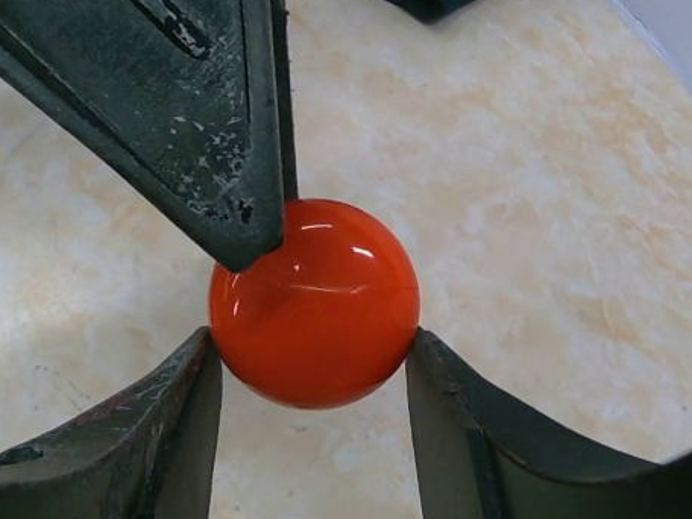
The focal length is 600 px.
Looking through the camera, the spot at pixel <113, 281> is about three hundred thirty-five millimetres away.
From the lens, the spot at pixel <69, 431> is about eighty-five millimetres away.
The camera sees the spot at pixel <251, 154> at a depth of ninety-eight millimetres.
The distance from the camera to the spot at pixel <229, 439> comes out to three hundred eleven millimetres.
